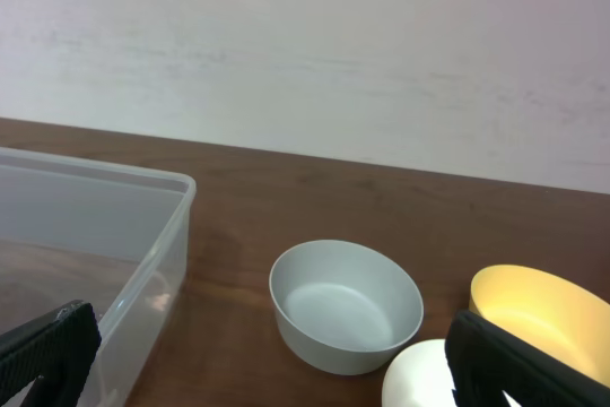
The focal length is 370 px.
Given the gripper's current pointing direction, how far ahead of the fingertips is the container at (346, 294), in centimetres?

21 cm

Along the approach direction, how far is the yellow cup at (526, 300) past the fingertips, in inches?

8 in

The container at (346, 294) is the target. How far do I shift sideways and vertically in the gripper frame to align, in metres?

right by 0.07 m; down by 0.15 m

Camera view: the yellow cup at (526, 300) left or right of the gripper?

right

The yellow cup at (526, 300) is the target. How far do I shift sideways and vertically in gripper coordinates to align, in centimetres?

right by 23 cm; down by 15 cm

